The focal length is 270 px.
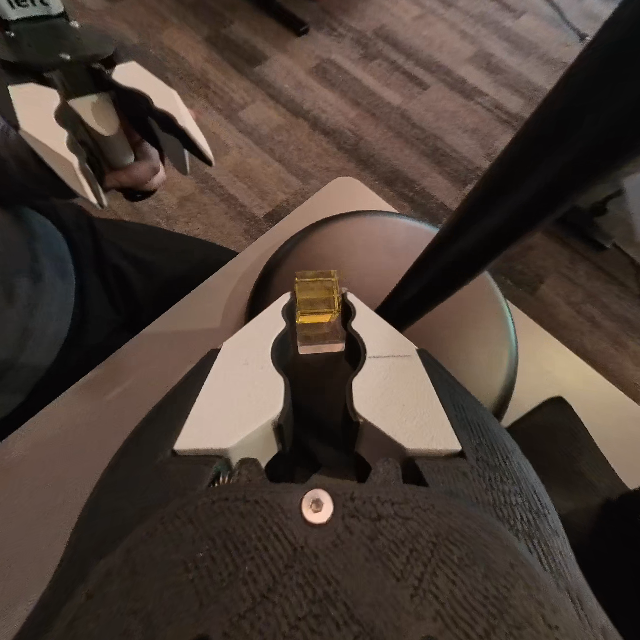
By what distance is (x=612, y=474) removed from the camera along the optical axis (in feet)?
0.711

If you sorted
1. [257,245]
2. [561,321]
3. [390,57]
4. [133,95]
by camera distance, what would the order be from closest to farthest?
[133,95], [257,245], [561,321], [390,57]

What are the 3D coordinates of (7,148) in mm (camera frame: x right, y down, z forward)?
(-271, -148, 232)

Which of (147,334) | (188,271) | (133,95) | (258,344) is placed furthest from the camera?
(188,271)

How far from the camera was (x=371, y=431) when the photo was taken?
69 millimetres

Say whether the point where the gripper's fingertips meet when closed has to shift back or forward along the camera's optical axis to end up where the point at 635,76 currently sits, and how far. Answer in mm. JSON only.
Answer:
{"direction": "back", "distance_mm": 99}

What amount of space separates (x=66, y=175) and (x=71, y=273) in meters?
0.268

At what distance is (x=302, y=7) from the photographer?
4.981 feet

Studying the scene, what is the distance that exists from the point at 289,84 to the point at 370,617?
1.776 meters

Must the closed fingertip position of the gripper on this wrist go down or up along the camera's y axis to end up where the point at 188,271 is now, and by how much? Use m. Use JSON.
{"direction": "up", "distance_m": 0.065}

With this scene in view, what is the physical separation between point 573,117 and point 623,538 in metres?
0.293

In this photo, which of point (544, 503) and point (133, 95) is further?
point (133, 95)

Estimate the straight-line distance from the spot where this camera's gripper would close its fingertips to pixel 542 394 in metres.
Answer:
0.241

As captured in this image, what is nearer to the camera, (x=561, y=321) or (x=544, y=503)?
(x=544, y=503)

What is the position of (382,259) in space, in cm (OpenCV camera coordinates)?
(5.6, -5.4, 24.1)

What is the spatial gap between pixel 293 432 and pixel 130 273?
0.369 m

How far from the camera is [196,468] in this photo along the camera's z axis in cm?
6.0

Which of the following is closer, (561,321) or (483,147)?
(561,321)

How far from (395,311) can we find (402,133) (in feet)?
4.791

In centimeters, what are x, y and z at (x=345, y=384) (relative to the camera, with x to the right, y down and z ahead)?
(2.0, 5.0, 20.6)

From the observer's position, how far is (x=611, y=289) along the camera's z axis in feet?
3.653

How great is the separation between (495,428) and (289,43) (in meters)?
2.023

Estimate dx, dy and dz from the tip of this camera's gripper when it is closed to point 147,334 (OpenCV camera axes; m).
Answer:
(-0.154, 0.026, 0.087)

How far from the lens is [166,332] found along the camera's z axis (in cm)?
24.2

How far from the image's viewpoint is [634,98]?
0.056 m

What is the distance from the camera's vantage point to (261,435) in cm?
6.8

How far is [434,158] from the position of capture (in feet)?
4.116
